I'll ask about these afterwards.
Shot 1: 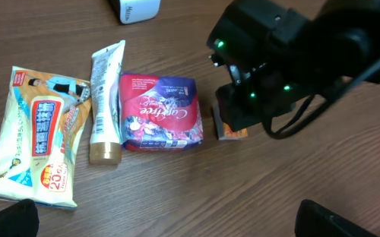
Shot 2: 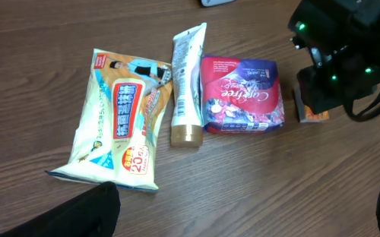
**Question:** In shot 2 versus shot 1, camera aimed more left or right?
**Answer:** left

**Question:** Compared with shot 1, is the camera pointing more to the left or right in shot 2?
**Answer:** left

